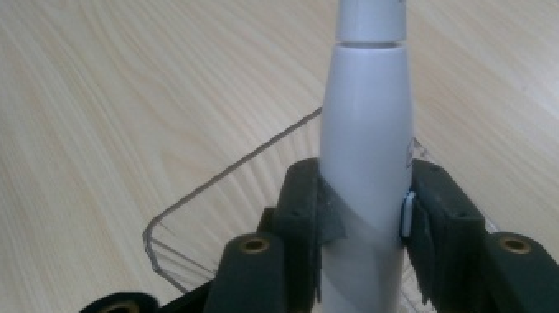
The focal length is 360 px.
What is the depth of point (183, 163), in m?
0.246
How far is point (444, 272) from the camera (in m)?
0.075
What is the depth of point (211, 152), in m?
0.250
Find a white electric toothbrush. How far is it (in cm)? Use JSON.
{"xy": [366, 107], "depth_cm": 8.1}
